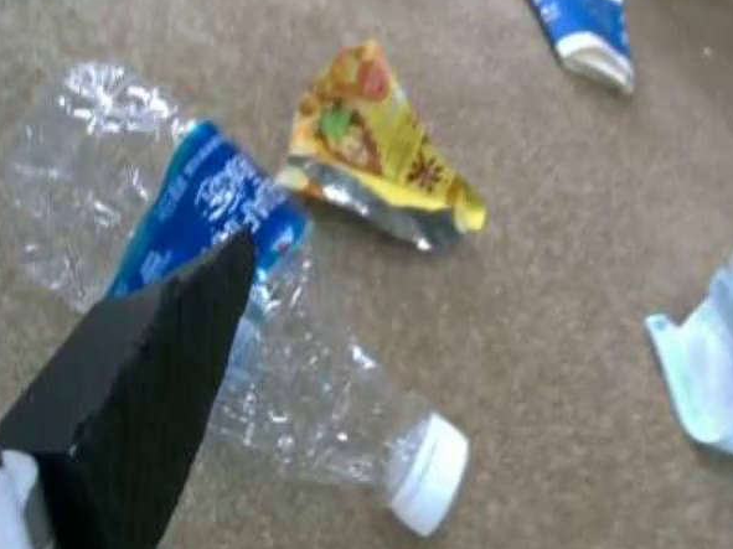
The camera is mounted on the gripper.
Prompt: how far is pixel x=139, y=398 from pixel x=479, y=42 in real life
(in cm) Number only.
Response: 41.4

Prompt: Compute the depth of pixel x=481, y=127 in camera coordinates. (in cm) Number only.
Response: 39.7

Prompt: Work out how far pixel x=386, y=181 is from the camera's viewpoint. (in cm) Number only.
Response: 30.8

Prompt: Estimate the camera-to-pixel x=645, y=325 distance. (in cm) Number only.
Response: 34.3

